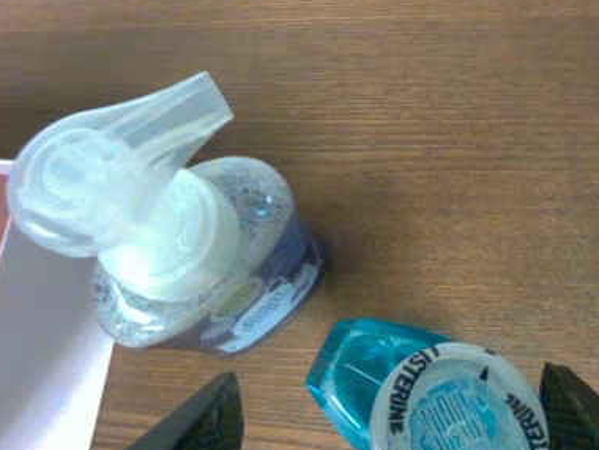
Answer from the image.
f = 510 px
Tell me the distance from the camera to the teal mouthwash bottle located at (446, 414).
9.2 centimeters

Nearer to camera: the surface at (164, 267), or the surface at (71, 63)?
the surface at (164, 267)

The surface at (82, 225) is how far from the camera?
13.1 centimeters

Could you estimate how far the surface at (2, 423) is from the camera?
21.9 centimeters

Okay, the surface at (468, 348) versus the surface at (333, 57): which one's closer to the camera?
the surface at (468, 348)

